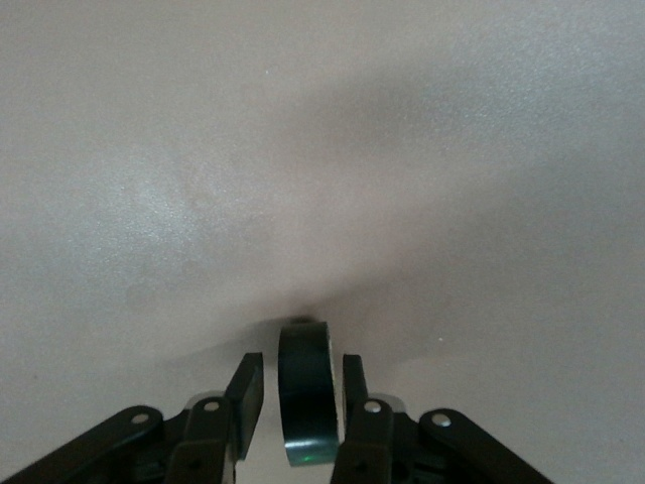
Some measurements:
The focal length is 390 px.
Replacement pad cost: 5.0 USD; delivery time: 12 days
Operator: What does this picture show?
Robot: A black two-fingered gripper reaches in from the bottom edge over a plain, pale surface, with a dark, rounded object standing between its fingers.
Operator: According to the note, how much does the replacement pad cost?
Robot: 5.0 USD
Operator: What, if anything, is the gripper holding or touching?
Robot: It has a dark, rounded object that looks like a roll of tape between its fingers.
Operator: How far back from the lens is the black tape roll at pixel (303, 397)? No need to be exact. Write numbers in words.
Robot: One hundred twenty-eight millimetres
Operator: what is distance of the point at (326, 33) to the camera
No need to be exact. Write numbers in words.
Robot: One hundred fifty millimetres
